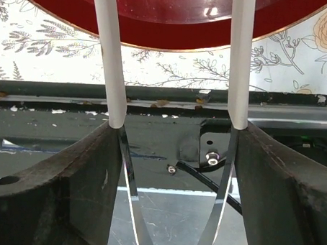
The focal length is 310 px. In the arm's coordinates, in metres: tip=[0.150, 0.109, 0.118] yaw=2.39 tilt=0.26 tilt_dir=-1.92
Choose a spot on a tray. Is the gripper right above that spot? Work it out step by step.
Tray: pixel (181, 30)
Going straight down, the gripper lands at: (193, 23)
Error right in the image ~ -0.009 m
Error up in the image ~ -0.005 m
Image right, in the arm's axes = (cos(yaw), sin(yaw)) = (cos(2.39), sin(2.39)) = (-0.731, 0.683)
Image up, in the arm's axes = (-sin(yaw), cos(yaw)) = (-0.683, -0.731)
Move = error right * image right + error up * image up = -0.009 * (-0.731, 0.683) + (-0.005) * (-0.683, -0.731) = (0.010, -0.002) m
New position = tip + move = (0.150, 0.109) + (0.010, -0.002) = (0.160, 0.107) m
Distance to move = sqrt(0.010**2 + (-0.002)**2) = 0.010 m
Lined up (within 0.02 m)? 0.010 < 0.02, so yes
